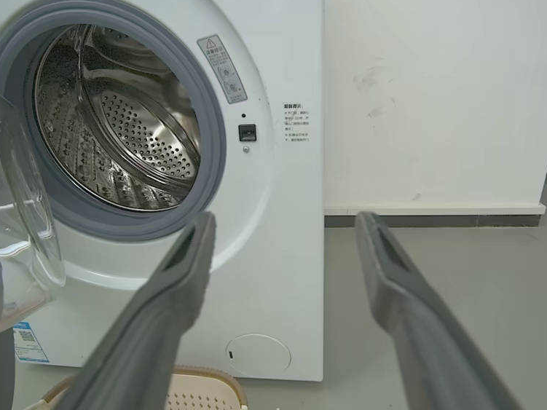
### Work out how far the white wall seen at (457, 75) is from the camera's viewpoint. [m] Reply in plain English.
The camera is 0.933 m from the white wall seen at (457, 75).

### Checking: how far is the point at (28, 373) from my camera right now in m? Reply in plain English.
Somewhere near 0.734 m.

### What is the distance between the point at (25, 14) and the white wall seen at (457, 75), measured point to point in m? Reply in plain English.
0.934 m or so.

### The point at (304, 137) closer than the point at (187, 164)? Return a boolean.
true

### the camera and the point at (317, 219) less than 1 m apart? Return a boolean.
true

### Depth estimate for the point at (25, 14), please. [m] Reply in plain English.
It's roughly 0.437 m from the lens.

